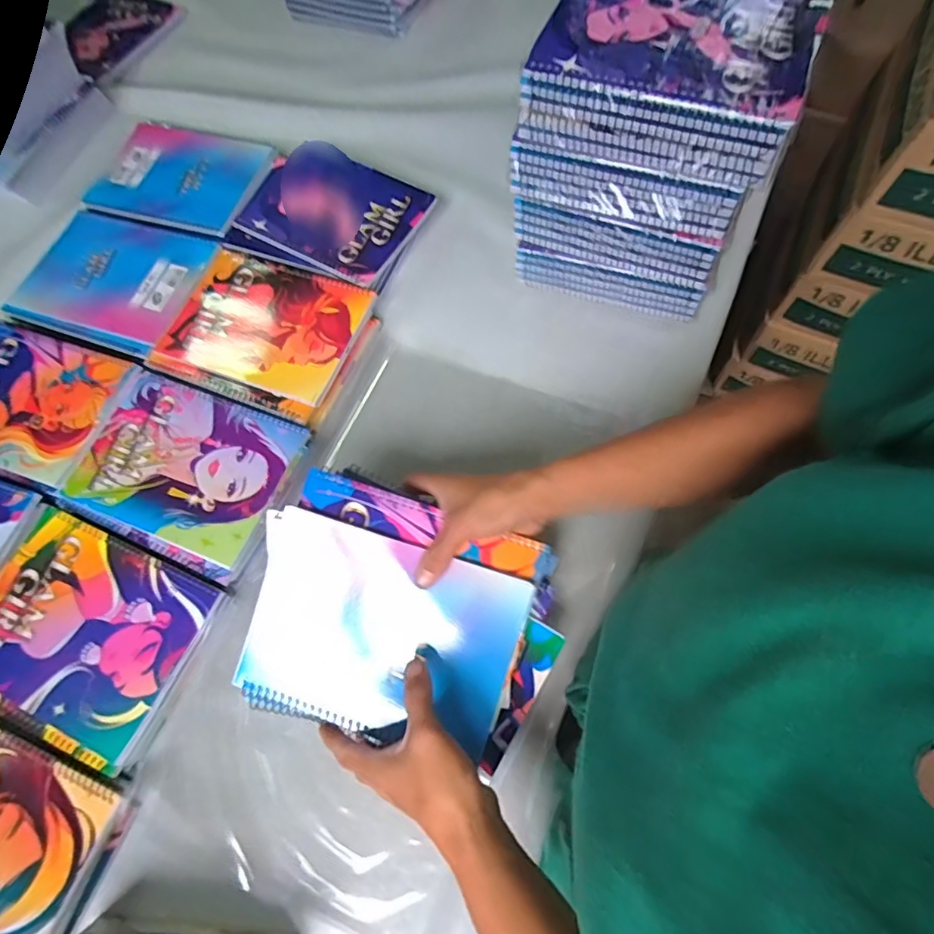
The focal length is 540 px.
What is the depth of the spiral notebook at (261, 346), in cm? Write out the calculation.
Opposite edges: (187, 299), (344, 359)
Real size ≈ 18.1 cm
Size in pixels = √((344 - 187)² + (359 - 299)²) = 168 px
Distance from the camera = focal length × real size / size in pixels = 540 × 18.1 / 168 = 58.2 cm
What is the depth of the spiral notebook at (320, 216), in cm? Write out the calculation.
Opposite edges: (262, 181), (403, 250)
Real size ≈ 18.3 cm
Size in pixels = √((403 - 262)² + (250 - 181)²) = 157 px
Distance from the camera = focal length × real size / size in pixels = 540 × 18.3 / 157 = 62.9 cm
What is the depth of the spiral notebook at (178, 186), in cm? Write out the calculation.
Opposite edges: (83, 202), (274, 152)
Real size ≈ 24.6 cm
Size in pixels = √((274 - 83)² + (202 - 152)²) = 197 px
Distance from the camera = focal length × real size / size in pixels = 540 × 24.6 / 197 = 67.4 cm
